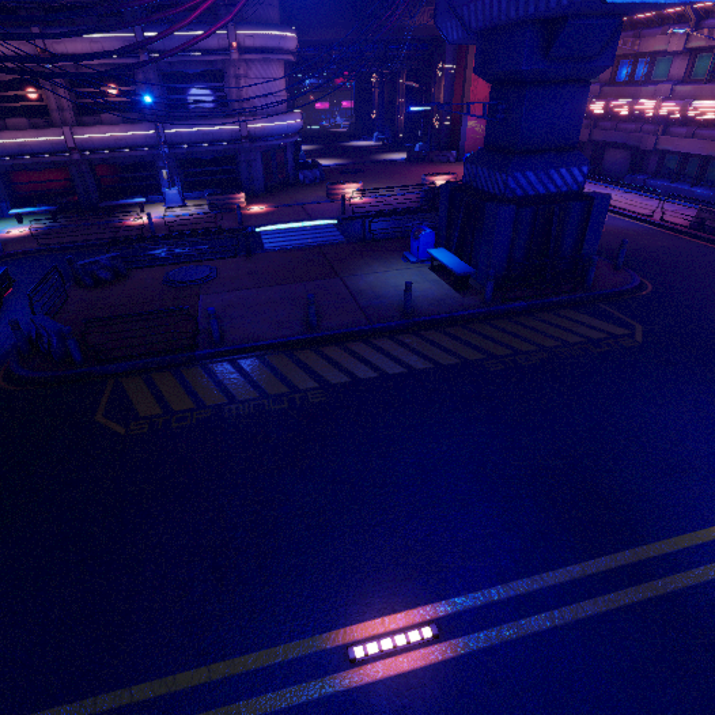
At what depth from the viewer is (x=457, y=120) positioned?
36.3 metres

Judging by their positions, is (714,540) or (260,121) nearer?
(714,540)

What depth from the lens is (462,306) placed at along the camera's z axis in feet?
44.7

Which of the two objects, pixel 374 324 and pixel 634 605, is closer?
pixel 634 605

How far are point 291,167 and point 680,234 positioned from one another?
2330 centimetres

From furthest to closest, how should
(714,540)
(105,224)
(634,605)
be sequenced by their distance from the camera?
(105,224) > (714,540) > (634,605)

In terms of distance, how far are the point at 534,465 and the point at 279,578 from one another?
196 inches

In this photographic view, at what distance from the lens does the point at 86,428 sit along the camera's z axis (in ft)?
30.5

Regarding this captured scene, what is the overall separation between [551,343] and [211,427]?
9.04m

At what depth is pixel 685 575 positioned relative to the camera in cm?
669

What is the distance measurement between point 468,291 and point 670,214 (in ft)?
47.5

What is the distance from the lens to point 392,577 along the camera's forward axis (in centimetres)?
661

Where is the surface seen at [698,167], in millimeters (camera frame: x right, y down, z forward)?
(17394, -9791, 22867)

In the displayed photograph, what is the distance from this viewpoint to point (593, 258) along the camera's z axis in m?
14.0

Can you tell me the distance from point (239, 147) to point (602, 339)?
23.4 m

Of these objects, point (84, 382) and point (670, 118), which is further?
point (670, 118)

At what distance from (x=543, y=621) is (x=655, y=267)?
15.1 meters

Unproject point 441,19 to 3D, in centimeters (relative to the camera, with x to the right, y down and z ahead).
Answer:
(321, -1313, 1639)

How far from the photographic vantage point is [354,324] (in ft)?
41.9

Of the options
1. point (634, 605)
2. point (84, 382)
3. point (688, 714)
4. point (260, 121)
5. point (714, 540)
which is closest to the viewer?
point (688, 714)

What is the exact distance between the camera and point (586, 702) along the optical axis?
17.7 feet

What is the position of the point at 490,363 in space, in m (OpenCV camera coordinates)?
(3.34, 0.12, 11.30)

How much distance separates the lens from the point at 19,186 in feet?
80.7
